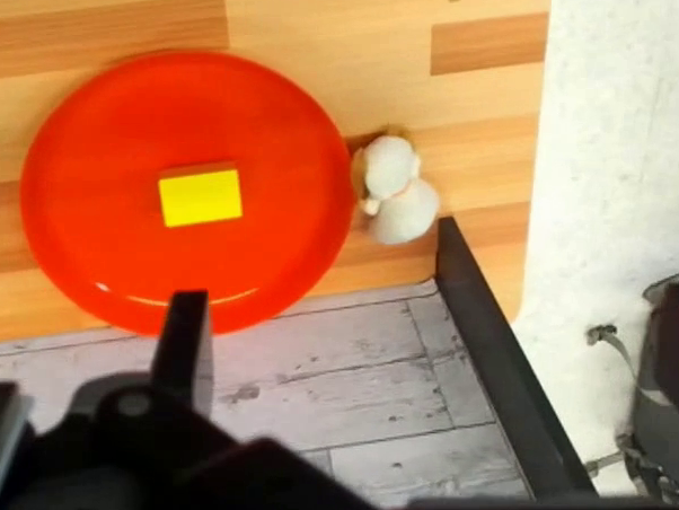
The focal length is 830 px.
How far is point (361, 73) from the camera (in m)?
0.46
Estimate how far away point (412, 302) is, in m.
0.53
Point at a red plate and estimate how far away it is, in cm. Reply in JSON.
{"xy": [181, 110], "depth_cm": 44.8}
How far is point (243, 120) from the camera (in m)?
0.46
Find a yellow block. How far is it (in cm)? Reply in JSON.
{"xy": [201, 200], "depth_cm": 44.7}
